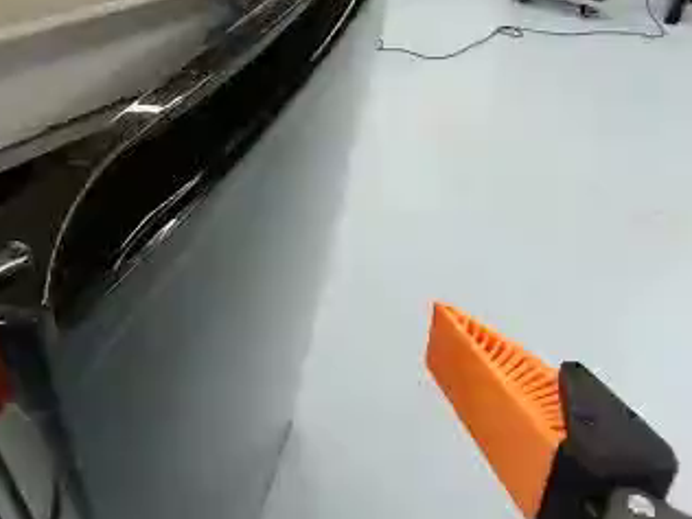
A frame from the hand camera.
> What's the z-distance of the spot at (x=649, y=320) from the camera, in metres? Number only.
1.375
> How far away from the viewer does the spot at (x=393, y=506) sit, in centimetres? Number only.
85.2
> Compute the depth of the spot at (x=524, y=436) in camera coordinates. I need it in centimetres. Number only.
14.5
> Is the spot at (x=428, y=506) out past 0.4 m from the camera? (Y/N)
Y
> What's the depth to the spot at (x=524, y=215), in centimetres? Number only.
157.8
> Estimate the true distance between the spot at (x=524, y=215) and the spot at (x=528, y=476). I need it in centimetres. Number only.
151.0
